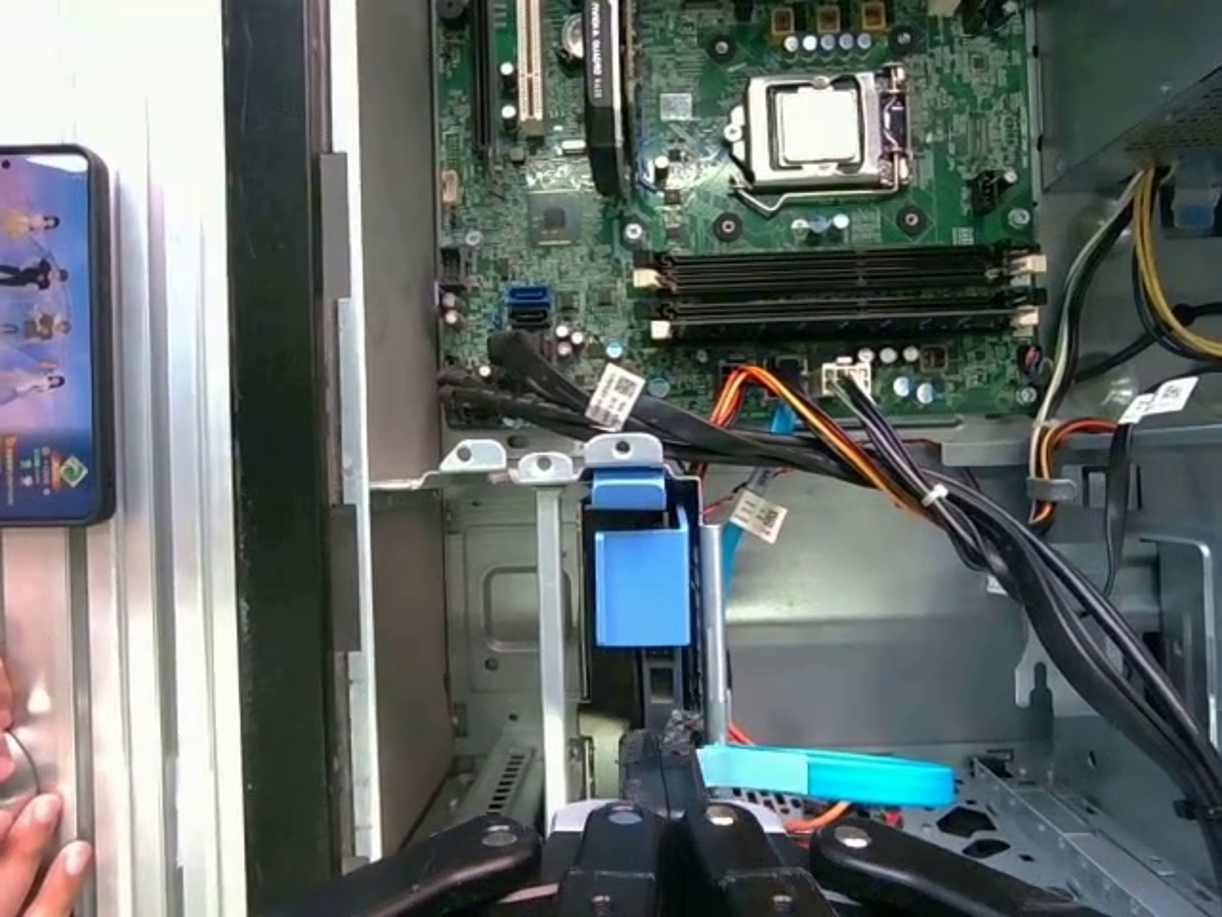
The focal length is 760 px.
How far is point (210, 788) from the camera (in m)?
0.34
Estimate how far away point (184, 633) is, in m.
0.34
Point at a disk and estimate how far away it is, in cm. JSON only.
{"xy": [640, 575], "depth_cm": 17.0}
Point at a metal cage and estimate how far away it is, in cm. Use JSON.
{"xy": [499, 612], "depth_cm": 32.5}
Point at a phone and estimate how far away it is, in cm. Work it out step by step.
Position in the image: (48, 335)
Endpoints: (57, 146), (57, 524)
Size in the image = 524 - 146 = 378 px
Real size ≈ 16.5 cm
Distance from the camera = focal length × real size / size in the image = 760 × 16.5 / 378 = 33.2 cm
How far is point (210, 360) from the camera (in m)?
0.34
